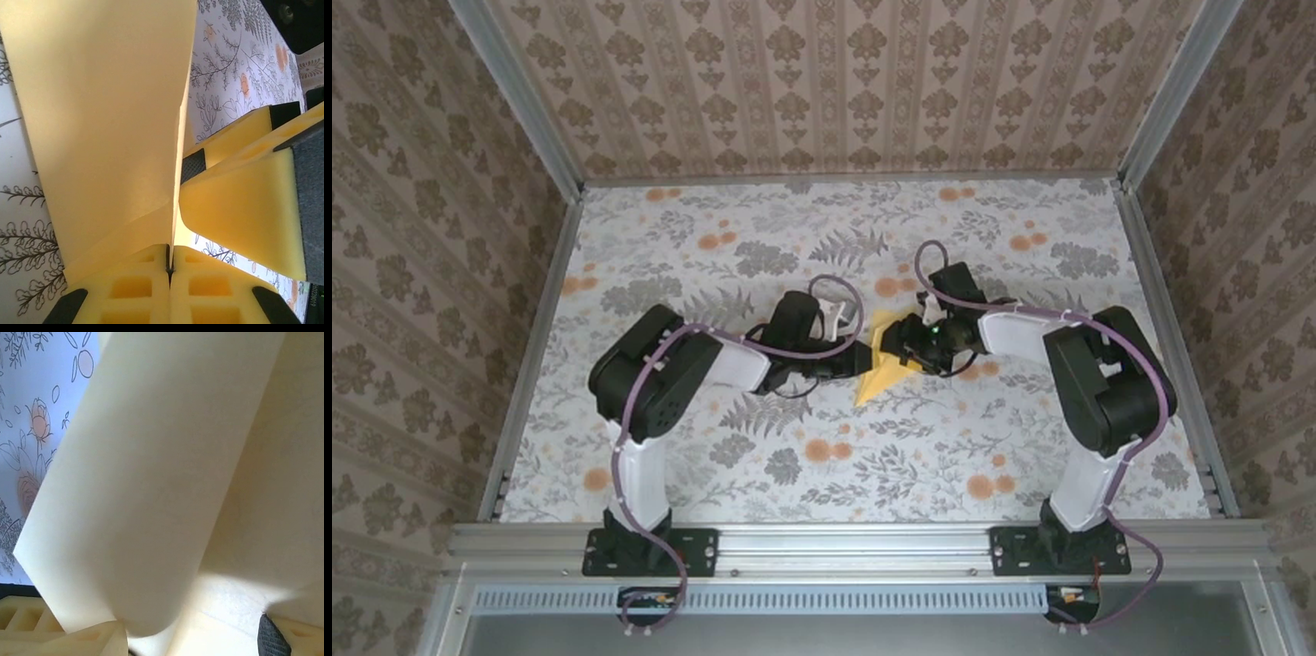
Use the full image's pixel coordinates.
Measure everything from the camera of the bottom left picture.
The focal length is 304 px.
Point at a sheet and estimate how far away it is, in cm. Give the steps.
Pixel: (166, 487)
Edges: (62, 440), (223, 499)
Size in pixels = √((223 − 62)² + (499 − 440)²) = 171 px
True size ≈ 4.8 cm
Depth = focal length × true size / size in pixels = 304 × 4.8 / 171 = 8.5 cm
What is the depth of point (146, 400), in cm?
7.3
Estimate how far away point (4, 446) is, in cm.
17.5
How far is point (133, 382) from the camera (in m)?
0.073
